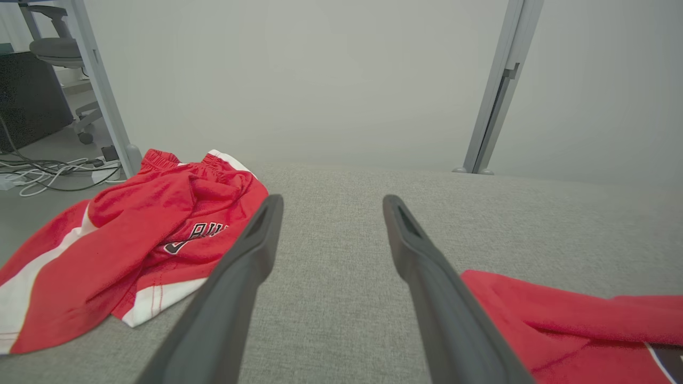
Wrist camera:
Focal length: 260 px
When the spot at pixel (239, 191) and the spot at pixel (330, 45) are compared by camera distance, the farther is the spot at pixel (330, 45).
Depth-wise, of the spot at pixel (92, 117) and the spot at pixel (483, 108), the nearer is the spot at pixel (483, 108).
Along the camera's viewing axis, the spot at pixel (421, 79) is 23.5 in out.
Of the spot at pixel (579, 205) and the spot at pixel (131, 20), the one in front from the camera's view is the spot at pixel (579, 205).
